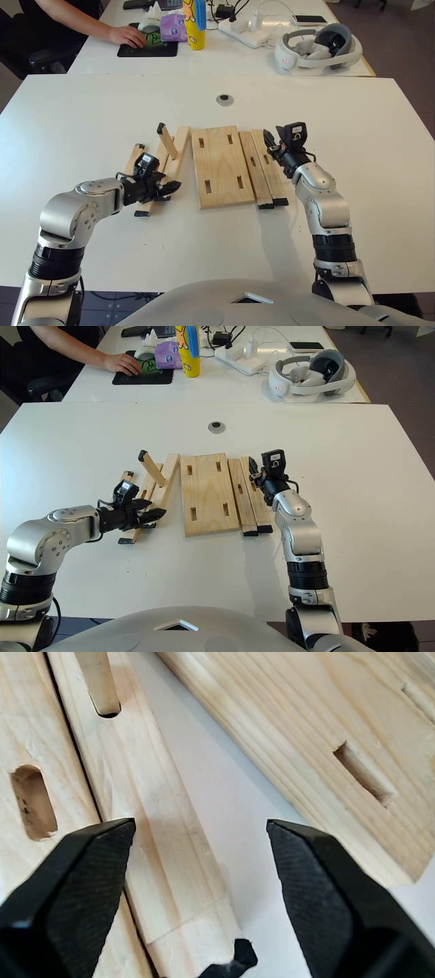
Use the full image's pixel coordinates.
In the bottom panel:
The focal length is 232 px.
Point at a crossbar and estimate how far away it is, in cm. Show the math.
Location: (93, 663)
Endpoints: (79, 665), (106, 656)
Apparent span = sqrt((106 - 79)**2 + (665 - 656)**2) = 28 px
Physical span ~ 1.1 cm
Distance from the camera = focal length * physical span / apparent span = 232 * 1.1 / 28 = 9.1 cm
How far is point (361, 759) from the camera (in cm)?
12.8
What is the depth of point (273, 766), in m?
0.133
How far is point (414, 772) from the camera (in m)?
0.131
